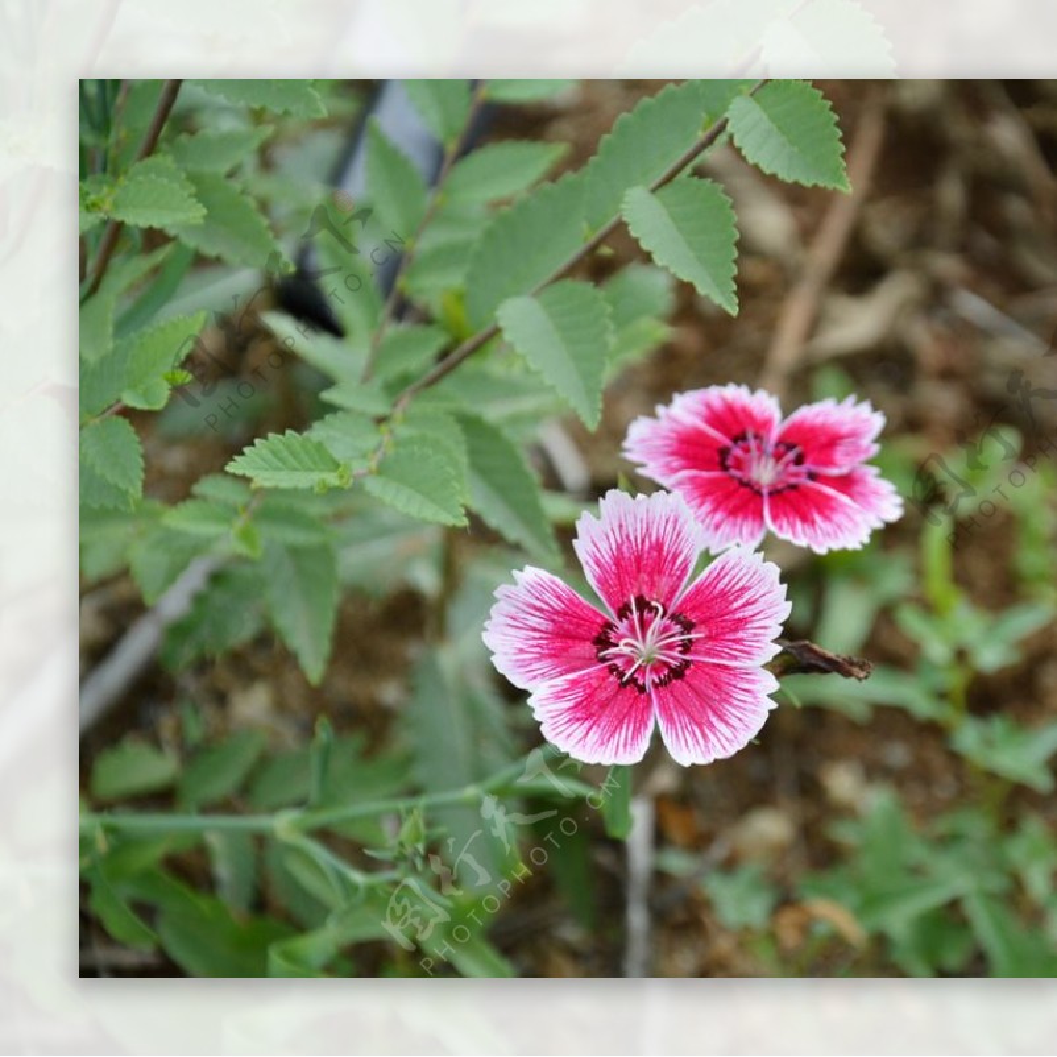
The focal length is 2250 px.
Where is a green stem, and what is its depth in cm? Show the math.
Pixel: (306, 817)
Edge pixels: (78, 827), (521, 775)
Size in pixels = sqrt((521 - 78)**2 + (827 - 775)**2) = 446 px
Physical size ~ 5.3 cm
Depth = focal length * physical size / size in pixels = 2250 * 5.3 / 446 = 26.7 cm
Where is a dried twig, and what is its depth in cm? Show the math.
Pixel: (824, 251)
Edge pixels: (770, 389), (885, 95)
Size in pixels = sqrt((885 - 770)**2 + (389 - 95)**2) = 316 px
Physical size ~ 5.1 cm
Depth = focal length * physical size / size in pixels = 2250 * 5.1 / 316 = 36.3 cm
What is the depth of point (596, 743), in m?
0.23
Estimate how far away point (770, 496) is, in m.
0.24
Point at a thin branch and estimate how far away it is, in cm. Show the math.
Pixel: (560, 270)
Edge pixels: (386, 417), (762, 85)
Size in pixels = sqrt((762 - 386)**2 + (417 - 85)**2) = 502 px
Physical size ~ 5.6 cm
Depth = focal length * physical size / size in pixels = 2250 * 5.6 / 502 = 25.1 cm
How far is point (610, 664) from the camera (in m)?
0.23
